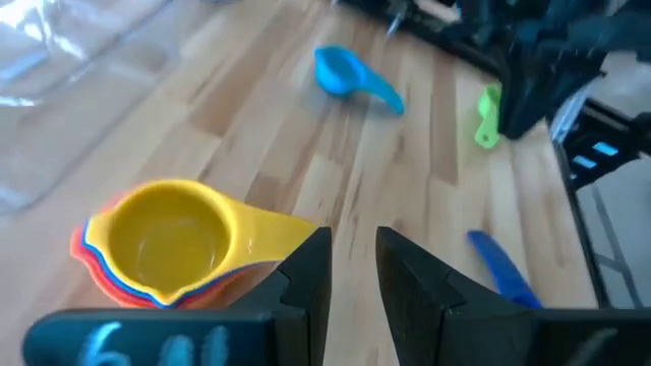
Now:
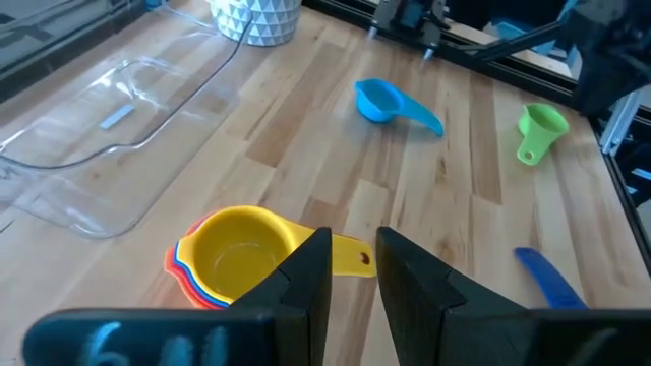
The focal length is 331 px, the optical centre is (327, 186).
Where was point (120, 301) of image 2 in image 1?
[18, 290]
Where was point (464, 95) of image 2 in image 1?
[427, 70]
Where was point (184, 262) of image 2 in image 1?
[95, 246]
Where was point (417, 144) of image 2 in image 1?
[377, 121]
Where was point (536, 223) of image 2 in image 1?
[489, 206]
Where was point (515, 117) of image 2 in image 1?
[475, 97]
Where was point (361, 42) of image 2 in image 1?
[324, 5]
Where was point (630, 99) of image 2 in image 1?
[580, 89]
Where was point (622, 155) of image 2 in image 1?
[568, 142]
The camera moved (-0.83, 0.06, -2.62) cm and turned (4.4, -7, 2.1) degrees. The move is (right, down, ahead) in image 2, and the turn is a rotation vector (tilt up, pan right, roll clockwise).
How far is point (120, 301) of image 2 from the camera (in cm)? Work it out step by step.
In image 1: (18, 290)
Lens distortion: small
Corrected for the turn = (18, 290) rotated by (-4.4, 7, -2.1) degrees = (83, 317)
Disparity in x = 83 − 120 = -37 px
Pixels from centre = 83 − 327 = -244 px
Depth = (focal length × move right − pixels from centre × move ahead) / disparity = (331 × (-0.83) − (-244) × (-2.62)) / (-37) = (-274.73 − 639.28) / (-37) = -914.01 / (-37) = 24.7 cm
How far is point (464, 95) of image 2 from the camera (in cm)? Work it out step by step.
In image 1: (427, 70)
Lens distortion: small
Corrected for the turn = (427, 70) rotated by (-4.4, 7, -2.1) degrees = (466, 89)
Disparity in y = 89 − 95 = -6 px, too small to triangulate
Depth ≈ 53.7 cm
